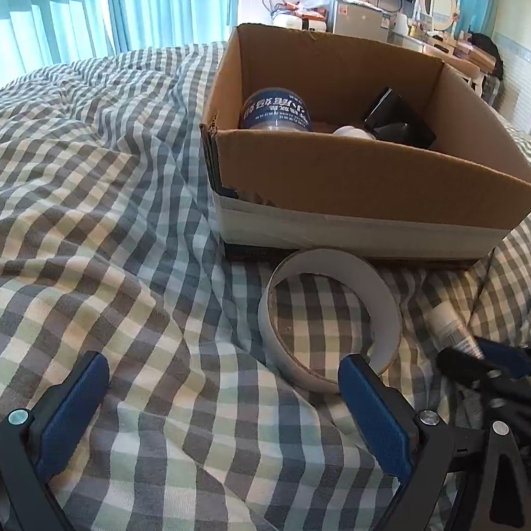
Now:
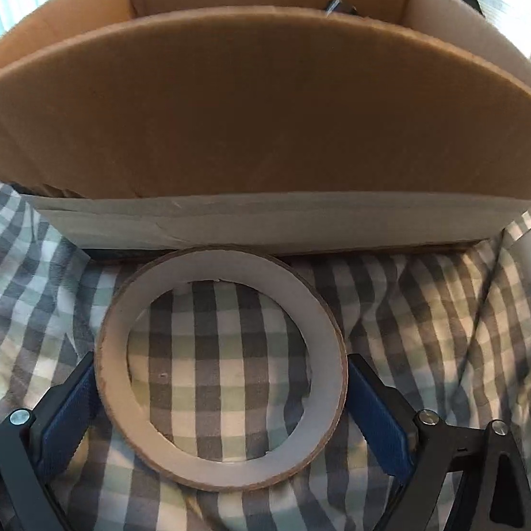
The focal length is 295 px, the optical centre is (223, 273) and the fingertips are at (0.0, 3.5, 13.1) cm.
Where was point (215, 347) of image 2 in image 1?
[320, 312]
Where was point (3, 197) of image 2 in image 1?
[137, 199]
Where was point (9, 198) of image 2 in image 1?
[141, 201]
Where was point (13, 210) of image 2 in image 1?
[146, 210]
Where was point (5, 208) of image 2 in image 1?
[140, 207]
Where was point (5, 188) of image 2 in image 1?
[137, 192]
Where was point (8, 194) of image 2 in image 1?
[140, 197]
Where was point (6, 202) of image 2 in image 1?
[140, 203]
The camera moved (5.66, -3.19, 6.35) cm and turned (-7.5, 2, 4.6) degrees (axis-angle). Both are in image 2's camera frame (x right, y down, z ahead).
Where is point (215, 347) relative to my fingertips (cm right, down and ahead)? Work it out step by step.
In image 1: (320, 312)
Lens distortion: small
Without the rotation = (320, 312) rotated by (7.5, -2, -4.6) degrees = (309, 266)
Parallax in x = 309 - 215 = 94 px
Pixels from centre = 309 - 223 = 86 px
Depth = (focal length * move right - pixels from centre * move ahead) / parallax = (295 * 5.66 - 86 * 6.35) / 94 = (1669.7 - 546.1) / 94 = 1123.6 / 94 = 12.0 cm
Right of the camera = (x - centre x) * depth / focal length = (215 - 223) * 12.0 / 295 = -0.3 cm
Down from the camera = (y - centre y) * depth / focal length = (347 - 273) * 12.0 / 295 = 3.0 cm
From the fingertips = (right, down, depth) - fingertips = (-0.3, 3.0, 12.0) - (0.0, 3.5, 13.1) = (-0.3, -0.5, -1.1) cm
Between the fingers? yes
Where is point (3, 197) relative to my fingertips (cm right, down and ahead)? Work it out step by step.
In image 1: (137, 199)
Lens distortion: too large to triangulate
Depth by eye ~ 13.9 cm
Right of the camera ~ -13.5 cm
Down from the camera ~ -4.6 cm
From the fingertips = (right, down, depth) - fingertips = (-13.5, -4.6, 13.9) - (0.0, 3.5, 13.1) = (-13.5, -8.1, 0.8) cm
Between the fingers? no
